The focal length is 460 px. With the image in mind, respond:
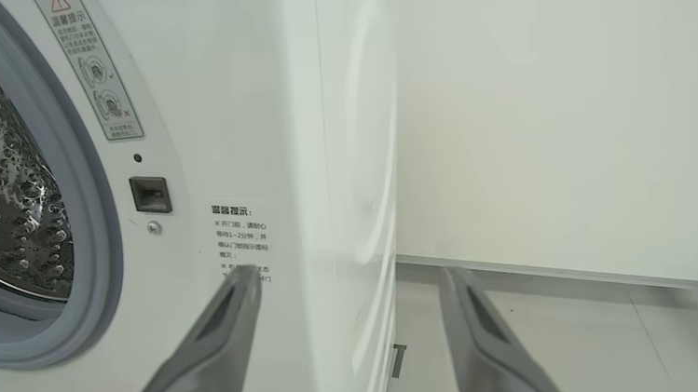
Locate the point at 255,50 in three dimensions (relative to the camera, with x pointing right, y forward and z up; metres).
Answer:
(-0.042, 0.210, 0.063)

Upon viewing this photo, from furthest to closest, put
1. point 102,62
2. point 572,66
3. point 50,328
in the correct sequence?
point 572,66 > point 50,328 > point 102,62

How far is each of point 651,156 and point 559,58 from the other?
0.766 ft

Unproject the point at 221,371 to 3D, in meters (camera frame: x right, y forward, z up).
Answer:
(-0.024, 0.079, -0.032)

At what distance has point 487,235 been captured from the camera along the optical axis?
0.901 m

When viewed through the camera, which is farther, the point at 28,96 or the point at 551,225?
the point at 551,225

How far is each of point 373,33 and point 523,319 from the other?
0.671 meters

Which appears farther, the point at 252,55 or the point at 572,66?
the point at 572,66

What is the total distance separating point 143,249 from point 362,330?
23.4 cm

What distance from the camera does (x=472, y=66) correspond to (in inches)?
31.60

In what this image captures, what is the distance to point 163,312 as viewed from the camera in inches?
11.73

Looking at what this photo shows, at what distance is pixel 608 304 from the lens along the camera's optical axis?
92.4 centimetres

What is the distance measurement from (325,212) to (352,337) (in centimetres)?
15.0

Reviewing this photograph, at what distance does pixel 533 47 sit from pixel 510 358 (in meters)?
0.781

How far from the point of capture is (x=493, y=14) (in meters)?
0.770

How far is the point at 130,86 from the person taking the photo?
0.244m

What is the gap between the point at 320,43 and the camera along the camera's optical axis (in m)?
0.255

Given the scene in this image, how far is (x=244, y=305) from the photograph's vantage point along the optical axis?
0.094 m

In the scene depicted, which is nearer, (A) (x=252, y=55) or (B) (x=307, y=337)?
(A) (x=252, y=55)

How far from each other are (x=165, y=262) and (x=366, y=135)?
21.5 centimetres

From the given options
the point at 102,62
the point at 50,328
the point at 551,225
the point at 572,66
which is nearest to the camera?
the point at 102,62

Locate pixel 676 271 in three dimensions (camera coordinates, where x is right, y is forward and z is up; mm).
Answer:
(613, 859, -140)

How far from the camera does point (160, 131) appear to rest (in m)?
0.249
